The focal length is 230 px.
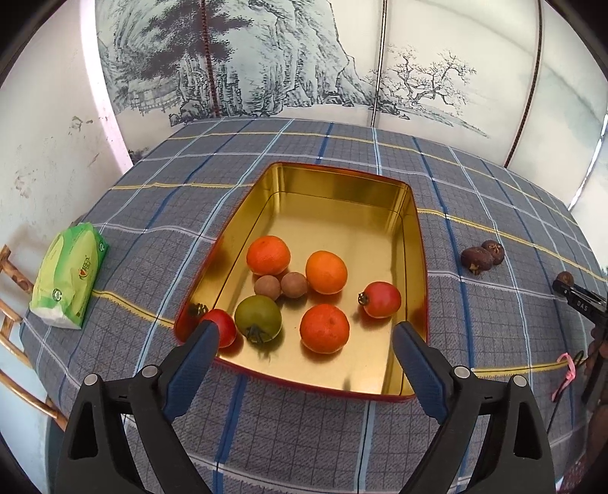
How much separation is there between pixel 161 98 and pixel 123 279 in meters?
0.731

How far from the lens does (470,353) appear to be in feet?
0.552

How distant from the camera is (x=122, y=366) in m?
0.154

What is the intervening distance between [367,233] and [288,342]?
0.503 ft

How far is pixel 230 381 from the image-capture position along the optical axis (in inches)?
6.38

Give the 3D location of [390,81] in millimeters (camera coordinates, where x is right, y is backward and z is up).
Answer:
(240, -485, 490)

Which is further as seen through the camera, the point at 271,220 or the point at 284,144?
the point at 284,144

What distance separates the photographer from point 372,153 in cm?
40.1

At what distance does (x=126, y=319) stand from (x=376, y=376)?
0.799ft

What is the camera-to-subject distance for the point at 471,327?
7.31 inches

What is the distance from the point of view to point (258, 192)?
0.253 m

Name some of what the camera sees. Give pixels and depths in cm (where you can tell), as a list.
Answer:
- green tissue pack (68,275)
- pink ribbon (570,375)
- painted screen (265,57): 46.7 cm
- green tomato (258,313): 16.9 cm
- gold tin tray (408,243): 23.4 cm
- bamboo chair (18,278)

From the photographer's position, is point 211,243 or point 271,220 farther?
point 271,220

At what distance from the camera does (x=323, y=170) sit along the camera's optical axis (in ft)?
0.887

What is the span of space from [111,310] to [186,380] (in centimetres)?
19.0

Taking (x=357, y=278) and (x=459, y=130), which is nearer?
(x=357, y=278)

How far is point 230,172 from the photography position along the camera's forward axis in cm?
35.1

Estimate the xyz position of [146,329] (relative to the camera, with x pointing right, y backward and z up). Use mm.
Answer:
(-157, -184, -72)
